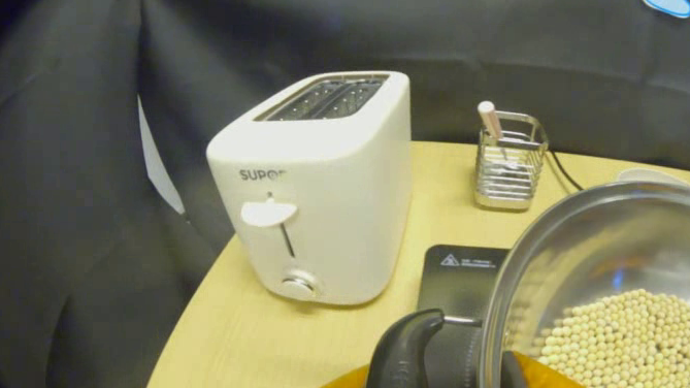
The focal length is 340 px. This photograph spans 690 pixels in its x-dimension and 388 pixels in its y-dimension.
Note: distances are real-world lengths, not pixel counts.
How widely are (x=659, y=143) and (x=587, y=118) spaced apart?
19.5cm

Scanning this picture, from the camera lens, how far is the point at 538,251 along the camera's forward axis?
150 mm

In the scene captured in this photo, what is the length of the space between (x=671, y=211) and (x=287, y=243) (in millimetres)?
292

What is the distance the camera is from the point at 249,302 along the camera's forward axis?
0.312 meters

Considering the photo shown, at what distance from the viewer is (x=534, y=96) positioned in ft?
1.544

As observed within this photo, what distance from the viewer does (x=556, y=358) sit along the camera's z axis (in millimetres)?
150

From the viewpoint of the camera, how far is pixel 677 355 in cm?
11.2

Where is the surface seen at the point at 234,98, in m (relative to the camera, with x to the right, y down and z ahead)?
(-0.215, -0.199, 0.573)

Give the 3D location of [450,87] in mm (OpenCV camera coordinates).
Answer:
(163, -205, 502)

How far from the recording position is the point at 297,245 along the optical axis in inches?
9.48

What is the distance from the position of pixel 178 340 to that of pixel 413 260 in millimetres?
271

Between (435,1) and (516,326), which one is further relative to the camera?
(435,1)

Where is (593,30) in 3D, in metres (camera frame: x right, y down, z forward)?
(0.375, -0.328, 0.366)

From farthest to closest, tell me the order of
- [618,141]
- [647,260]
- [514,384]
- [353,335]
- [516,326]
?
[618,141]
[353,335]
[647,260]
[516,326]
[514,384]

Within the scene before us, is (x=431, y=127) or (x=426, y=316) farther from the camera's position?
(x=431, y=127)

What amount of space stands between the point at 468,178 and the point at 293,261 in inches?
12.50

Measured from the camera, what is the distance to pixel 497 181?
1.259 feet

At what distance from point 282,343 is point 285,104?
0.784 ft

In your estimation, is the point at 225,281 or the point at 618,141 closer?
the point at 225,281

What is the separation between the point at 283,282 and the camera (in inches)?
10.29

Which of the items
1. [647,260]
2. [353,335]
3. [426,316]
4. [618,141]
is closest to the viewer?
[426,316]

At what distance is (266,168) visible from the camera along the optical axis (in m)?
0.209

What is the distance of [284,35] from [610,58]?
55.1cm
